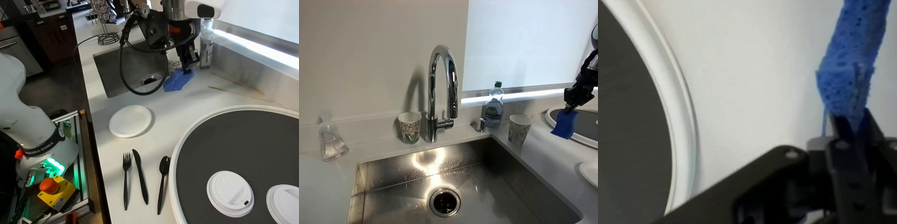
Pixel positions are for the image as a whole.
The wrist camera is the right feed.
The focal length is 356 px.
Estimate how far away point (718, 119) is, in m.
0.314
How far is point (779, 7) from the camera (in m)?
0.282
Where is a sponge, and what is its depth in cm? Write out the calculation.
Position in the image: (859, 37)
Endpoints: (832, 36), (879, 48)
Size in pixels = sqrt((879 - 832)^2 + (48 - 36)^2) = 49 px
Actual size ≈ 2.2 cm
Depth = focal length * actual size / size in pixels = 356 * 2.2 / 49 = 16.0 cm
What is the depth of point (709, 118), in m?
0.312
